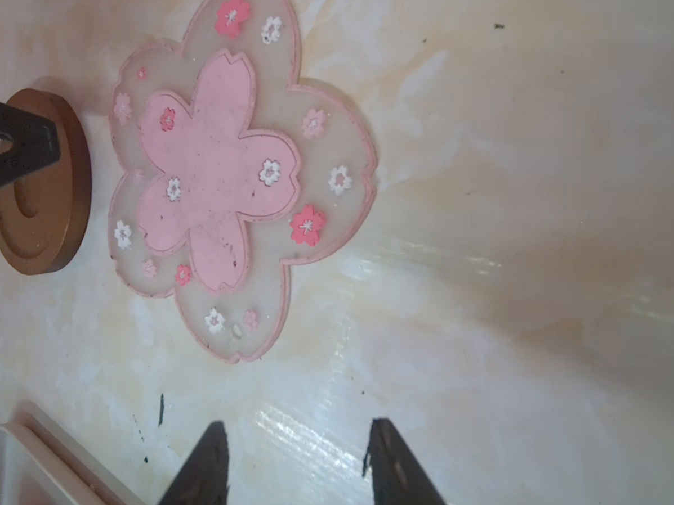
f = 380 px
For pixel <620, 193> versus pixel <449, 373>, the deeper object is pixel <449, 373>.
From the lens, pixel <526, 503> is about 126 mm away.
From the lens, pixel <143, 138> is about 183 mm away.
By my estimate, pixel <269, 384> is 163 mm from the camera.
Measured from the camera, pixel <131, 480> is 210 mm away.
By my estimate, pixel <621, 195> is 109 mm from the camera.
